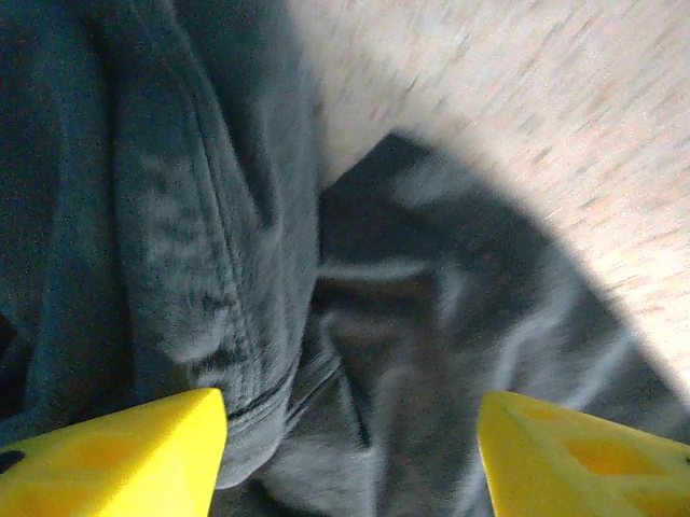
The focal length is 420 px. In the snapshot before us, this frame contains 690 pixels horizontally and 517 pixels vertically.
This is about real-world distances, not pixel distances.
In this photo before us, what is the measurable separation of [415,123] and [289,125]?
4.4 centimetres

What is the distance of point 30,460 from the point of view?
62 mm

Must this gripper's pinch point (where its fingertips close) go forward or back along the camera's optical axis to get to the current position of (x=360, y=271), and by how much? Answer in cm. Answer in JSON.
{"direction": "forward", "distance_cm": 4.1}

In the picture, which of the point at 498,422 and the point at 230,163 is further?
the point at 230,163

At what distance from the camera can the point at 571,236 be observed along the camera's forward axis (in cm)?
13.9

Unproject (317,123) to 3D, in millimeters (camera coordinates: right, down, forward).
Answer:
(-10, -47, 145)

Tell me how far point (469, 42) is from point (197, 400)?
12.9 cm

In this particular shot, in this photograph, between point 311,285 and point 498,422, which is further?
point 311,285

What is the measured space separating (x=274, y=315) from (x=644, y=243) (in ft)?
0.395

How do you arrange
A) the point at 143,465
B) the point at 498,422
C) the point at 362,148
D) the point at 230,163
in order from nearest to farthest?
1. the point at 143,465
2. the point at 498,422
3. the point at 230,163
4. the point at 362,148

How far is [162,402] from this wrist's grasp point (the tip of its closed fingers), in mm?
39

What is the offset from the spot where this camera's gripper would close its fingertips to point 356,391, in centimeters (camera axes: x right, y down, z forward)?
(0.3, 1.2, 5.2)

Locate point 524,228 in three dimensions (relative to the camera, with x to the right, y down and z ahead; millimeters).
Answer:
(58, -9, 134)

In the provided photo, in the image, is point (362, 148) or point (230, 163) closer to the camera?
point (230, 163)

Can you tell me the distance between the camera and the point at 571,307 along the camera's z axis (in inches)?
5.48

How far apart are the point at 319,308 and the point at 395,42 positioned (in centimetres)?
9.1

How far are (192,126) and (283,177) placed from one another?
0.028m

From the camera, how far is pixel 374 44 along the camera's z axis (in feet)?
0.452

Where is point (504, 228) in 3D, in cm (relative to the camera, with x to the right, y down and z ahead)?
(5.1, -0.9, 13.3)

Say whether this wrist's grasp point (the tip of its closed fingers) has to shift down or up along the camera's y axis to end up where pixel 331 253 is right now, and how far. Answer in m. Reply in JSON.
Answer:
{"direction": "up", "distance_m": 0.036}

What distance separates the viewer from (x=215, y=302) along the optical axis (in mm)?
100

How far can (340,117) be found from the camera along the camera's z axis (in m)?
0.144

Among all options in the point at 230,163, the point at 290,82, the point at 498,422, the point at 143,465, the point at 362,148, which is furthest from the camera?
the point at 362,148

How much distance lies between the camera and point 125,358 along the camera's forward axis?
102 mm

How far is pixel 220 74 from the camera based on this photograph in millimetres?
110

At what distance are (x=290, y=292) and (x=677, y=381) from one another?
0.135 metres

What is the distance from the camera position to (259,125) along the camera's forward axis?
111 millimetres
